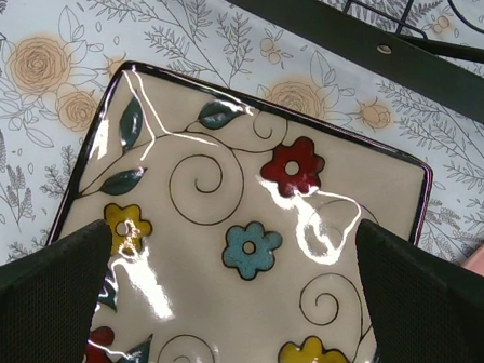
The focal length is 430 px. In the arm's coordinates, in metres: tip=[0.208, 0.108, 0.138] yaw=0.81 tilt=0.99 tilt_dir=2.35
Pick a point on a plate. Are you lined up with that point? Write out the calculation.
Plate: pixel (231, 321)
Going straight down, the gripper lands at: (226, 228)
Offset right in the image ≈ 0.004 m
Offset up in the image ≈ -0.057 m
Image right, in the arm's axes = (cos(yaw), sin(yaw)) = (cos(0.81), sin(0.81)) = (0.689, 0.724)
Image up, in the arm's axes = (-sin(yaw), cos(yaw)) = (-0.724, 0.689)
Move = offset right × image right + offset up × image up = 0.004 × (0.689, 0.724) + (-0.057) × (-0.724, 0.689) = (0.044, -0.036) m
New position = tip + move = (0.208, 0.108) + (0.044, -0.036) = (0.252, 0.072) m
Distance to move = √(0.044² + (-0.036)²) = 0.057 m
Lined up (within 0.02 m)? 0.057 ≥ 0.02, so no
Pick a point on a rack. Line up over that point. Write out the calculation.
Rack: pixel (378, 35)
Going straight down, the gripper lands at: (226, 228)
Offset right in the image ≈ 0.077 m
Offset up in the image ≈ 0.100 m
Image right, in the arm's axes = (cos(yaw), sin(yaw)) = (cos(0.81), sin(0.81)) = (0.689, 0.724)
Image up, in the arm's axes = (-sin(yaw), cos(yaw)) = (-0.724, 0.689)
Move = offset right × image right + offset up × image up = 0.077 × (0.689, 0.724) + 0.100 × (-0.724, 0.689) = (-0.019, 0.125) m
New position = tip + move = (0.208, 0.108) + (-0.019, 0.125) = (0.189, 0.233) m
Distance to move = √((-0.019)² + 0.125²) = 0.126 m
Lined up to begin with (within 0.02 m)? 0.126 ≥ 0.02, so no
